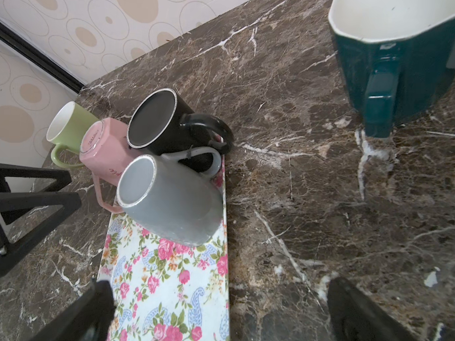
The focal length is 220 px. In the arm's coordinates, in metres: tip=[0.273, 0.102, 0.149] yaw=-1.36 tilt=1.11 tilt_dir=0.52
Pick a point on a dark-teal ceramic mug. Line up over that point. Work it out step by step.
Dark-teal ceramic mug: at (405, 13)
Going straight down, the gripper lands at: (301, 300)
Gap right in the image ≈ 0.132 m
Gap up in the image ≈ 0.174 m
Image right, in the arm's axes = (cos(yaw), sin(yaw)) = (cos(-1.36), sin(-1.36)) = (0.209, -0.978)
Image up, in the arm's axes = (-sin(yaw), cos(yaw)) = (0.978, 0.209)
Move = gap right · image right + gap up · image up = 0.132 · (0.209, -0.978) + 0.174 · (0.978, 0.209) = (0.198, -0.093) m
New position = tip + move = (0.273, 0.102) + (0.198, -0.093) = (0.471, 0.009) m
Length of the move = √(0.198² + (-0.093)²) = 0.219 m
Lined up already (within 0.02 m)? 0.219 ≥ 0.02, so no
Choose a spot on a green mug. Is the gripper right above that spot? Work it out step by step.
Green mug: at (72, 121)
Going straight down, the gripper lands at: (301, 300)
Gap right in the image ≈ -0.331 m
Gap up in the image ≈ 0.267 m
Image right, in the arm's axes = (cos(yaw), sin(yaw)) = (cos(-1.36), sin(-1.36)) = (0.209, -0.978)
Image up, in the arm's axes = (-sin(yaw), cos(yaw)) = (0.978, 0.209)
Move = gap right · image right + gap up · image up = -0.331 · (0.209, -0.978) + 0.267 · (0.978, 0.209) = (0.192, 0.380) m
New position = tip + move = (0.273, 0.102) + (0.192, 0.380) = (0.465, 0.482) m
Length of the move = √(0.192² + 0.380²) = 0.426 m
Lined up (within 0.02 m)? 0.426 ≥ 0.02, so no
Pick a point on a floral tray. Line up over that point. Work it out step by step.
Floral tray: at (167, 279)
Going straight down, the gripper lands at: (301, 300)
Gap right in the image ≈ -0.154 m
Gap up in the image ≈ 0.025 m
Image right, in the arm's axes = (cos(yaw), sin(yaw)) = (cos(-1.36), sin(-1.36)) = (0.209, -0.978)
Image up, in the arm's axes = (-sin(yaw), cos(yaw)) = (0.978, 0.209)
Move = gap right · image right + gap up · image up = -0.154 · (0.209, -0.978) + 0.025 · (0.978, 0.209) = (-0.008, 0.156) m
New position = tip + move = (0.273, 0.102) + (-0.008, 0.156) = (0.265, 0.258) m
Length of the move = √((-0.008)² + 0.156²) = 0.156 m
Lined up already (within 0.02 m)? 0.156 ≥ 0.02, so no
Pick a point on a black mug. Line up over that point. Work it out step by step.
Black mug: at (167, 128)
Going straight down, the gripper lands at: (301, 300)
Gap right in the image ≈ -0.087 m
Gap up in the image ≈ 0.147 m
Image right, in the arm's axes = (cos(yaw), sin(yaw)) = (cos(-1.36), sin(-1.36)) = (0.209, -0.978)
Image up, in the arm's axes = (-sin(yaw), cos(yaw)) = (0.978, 0.209)
Move = gap right · image right + gap up · image up = -0.087 · (0.209, -0.978) + 0.147 · (0.978, 0.209) = (0.126, 0.116) m
New position = tip + move = (0.273, 0.102) + (0.126, 0.116) = (0.399, 0.218) m
Length of the move = √(0.126² + 0.116²) = 0.171 m
Lined up already (within 0.02 m)? 0.171 ≥ 0.02, so no
